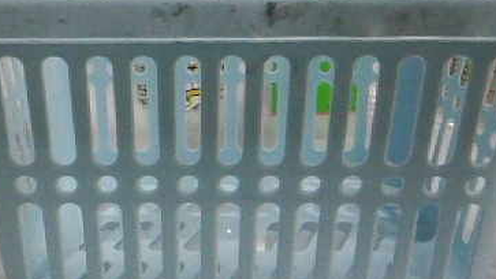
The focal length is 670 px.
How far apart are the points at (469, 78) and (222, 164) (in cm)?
11.4
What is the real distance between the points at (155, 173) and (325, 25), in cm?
10.5
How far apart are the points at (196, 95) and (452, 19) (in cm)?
10.8
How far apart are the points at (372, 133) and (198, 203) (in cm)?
8.6
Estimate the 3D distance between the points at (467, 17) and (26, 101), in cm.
18.5
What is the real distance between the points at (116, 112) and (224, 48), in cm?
5.6
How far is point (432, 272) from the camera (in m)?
0.338
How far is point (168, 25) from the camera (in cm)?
26.1
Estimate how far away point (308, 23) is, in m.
0.259
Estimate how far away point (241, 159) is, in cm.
30.8
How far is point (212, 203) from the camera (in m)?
0.319
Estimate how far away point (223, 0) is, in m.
0.257
